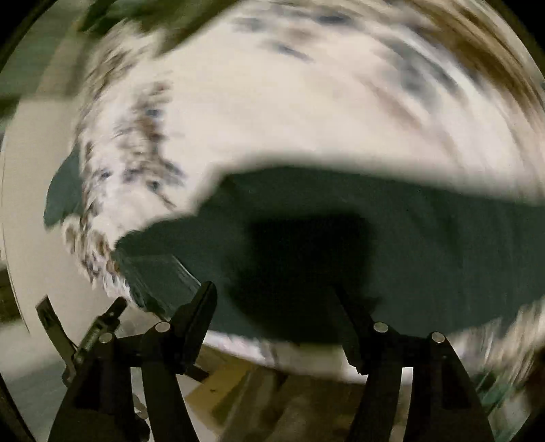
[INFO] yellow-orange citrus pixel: Not in this picture.
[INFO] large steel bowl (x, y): Not in frame.
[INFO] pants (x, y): (408, 238)
